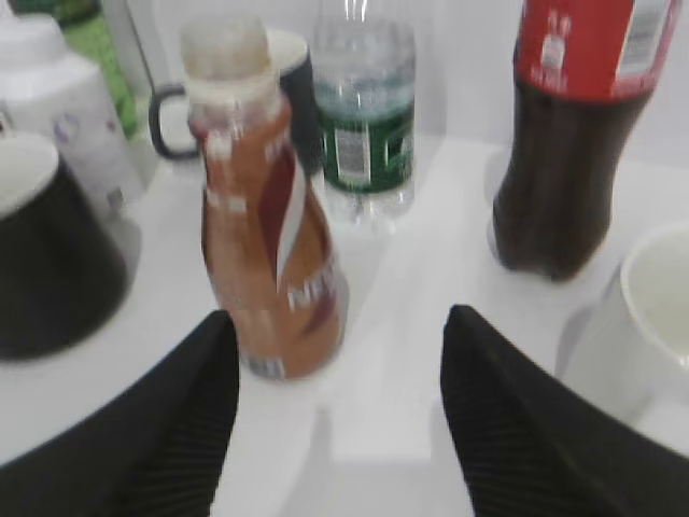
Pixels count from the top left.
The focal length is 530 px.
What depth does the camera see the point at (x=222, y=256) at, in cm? 20.5 centimetres
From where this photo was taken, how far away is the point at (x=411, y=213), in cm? 34.2 centimetres
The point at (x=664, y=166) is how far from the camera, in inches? 14.2 inches
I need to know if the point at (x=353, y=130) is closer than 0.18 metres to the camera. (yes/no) no
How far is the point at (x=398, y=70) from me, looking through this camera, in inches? 11.2 inches
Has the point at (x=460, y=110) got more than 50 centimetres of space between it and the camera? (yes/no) no
